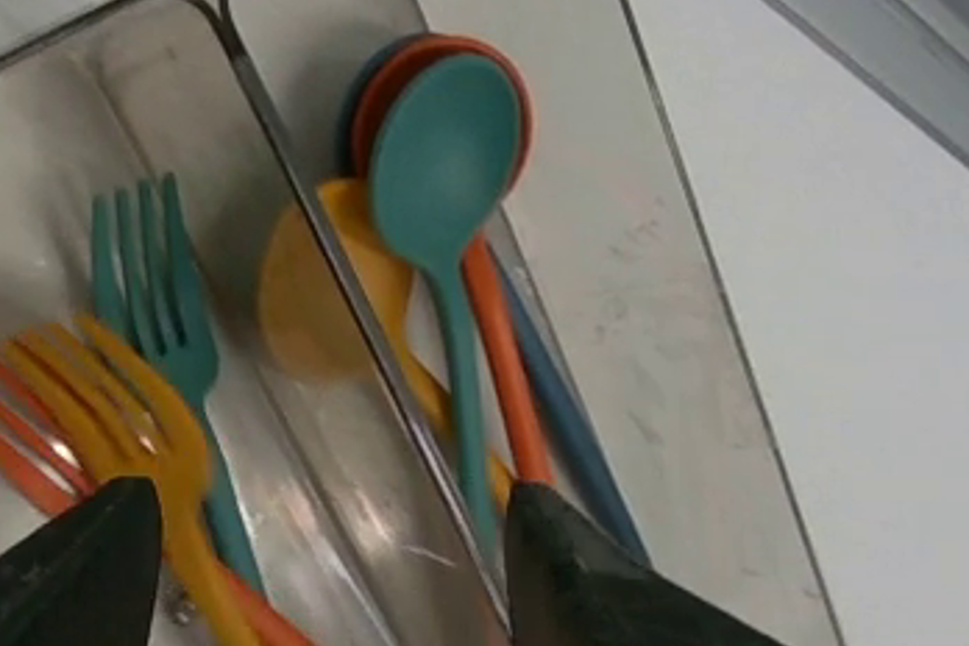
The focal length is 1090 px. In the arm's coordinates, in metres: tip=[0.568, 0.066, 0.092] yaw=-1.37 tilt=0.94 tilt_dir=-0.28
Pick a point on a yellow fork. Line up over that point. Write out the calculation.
Yellow fork: pixel (129, 424)
Spot straight below the gripper: (141, 441)
Offset right in the image: about -0.001 m
Offset up in the image: about 0.003 m
Image right, in the arm's axes = (cos(yaw), sin(yaw)) = (cos(-1.37), sin(-1.37)) = (0.199, -0.980)
Image up, in the arm's axes = (-sin(yaw), cos(yaw)) = (0.980, 0.199)
Move = offset right * image right + offset up * image up = -0.001 * (0.199, -0.980) + 0.003 * (0.980, 0.199) = (0.003, 0.002) m
New position = tip + move = (0.568, 0.066) + (0.003, 0.002) = (0.571, 0.068) m
Distance to move = sqrt(0.003^2 + 0.002^2) = 0.004 m
Lined up before the move (within 0.02 m)? 0.004 < 0.02, so yes
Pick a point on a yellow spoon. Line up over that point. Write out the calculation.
Yellow spoon: pixel (302, 313)
Spot straight below the gripper: (141, 441)
Offset right in the image: about 0.036 m
Offset up in the image: about 0.024 m
Image right, in the arm's axes = (cos(yaw), sin(yaw)) = (cos(-1.37), sin(-1.37)) = (0.199, -0.980)
Image up, in the arm's axes = (-sin(yaw), cos(yaw)) = (0.980, 0.199)
Move = offset right * image right + offset up * image up = 0.036 * (0.199, -0.980) + 0.024 * (0.980, 0.199) = (0.031, -0.031) m
New position = tip + move = (0.568, 0.066) + (0.031, -0.031) = (0.599, 0.035) m
Distance to move = sqrt(0.031^2 + (-0.031)^2) = 0.044 m
Lined up before the move (within 0.02 m)? 0.044 >= 0.02, so no
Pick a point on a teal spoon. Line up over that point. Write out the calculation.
Teal spoon: pixel (446, 146)
Spot straight below the gripper: (141, 441)
Offset right in the image: about 0.063 m
Offset up in the image: about 0.059 m
Image right, in the arm's axes = (cos(yaw), sin(yaw)) = (cos(-1.37), sin(-1.37)) = (0.199, -0.980)
Image up, in the arm's axes = (-sin(yaw), cos(yaw)) = (0.980, 0.199)
Move = offset right * image right + offset up * image up = 0.063 * (0.199, -0.980) + 0.059 * (0.980, 0.199) = (0.070, -0.050) m
New position = tip + move = (0.568, 0.066) + (0.070, -0.050) = (0.638, 0.016) m
Distance to move = sqrt(0.070^2 + (-0.050)^2) = 0.086 m
Lined up before the move (within 0.02 m)? 0.086 >= 0.02, so no
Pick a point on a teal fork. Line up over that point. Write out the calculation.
Teal fork: pixel (154, 299)
Spot straight below the gripper: (141, 441)
Offset right in the image: about 0.007 m
Offset up in the image: about 0.027 m
Image right, in the arm's axes = (cos(yaw), sin(yaw)) = (cos(-1.37), sin(-1.37)) = (0.199, -0.980)
Image up, in the arm's axes = (-sin(yaw), cos(yaw)) = (0.980, 0.199)
Move = offset right * image right + offset up * image up = 0.007 * (0.199, -0.980) + 0.027 * (0.980, 0.199) = (0.028, -0.001) m
New position = tip + move = (0.568, 0.066) + (0.028, -0.001) = (0.596, 0.065) m
Distance to move = sqrt(0.028^2 + (-0.001)^2) = 0.028 m
Lined up before the move (within 0.02 m)? 0.028 >= 0.02, so no
